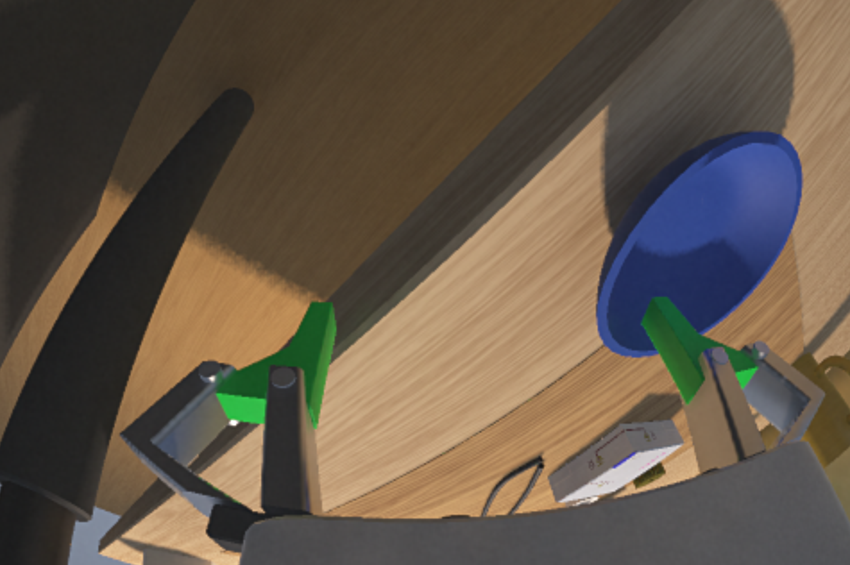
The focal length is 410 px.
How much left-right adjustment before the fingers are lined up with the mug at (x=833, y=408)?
Right: 32.7 centimetres
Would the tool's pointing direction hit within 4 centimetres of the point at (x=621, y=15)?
No
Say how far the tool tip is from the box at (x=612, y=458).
Approx. 17.2 centimetres
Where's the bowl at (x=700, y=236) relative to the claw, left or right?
Right
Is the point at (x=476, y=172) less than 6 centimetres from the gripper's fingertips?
Yes
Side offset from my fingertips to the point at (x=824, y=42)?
Right: 11.5 centimetres
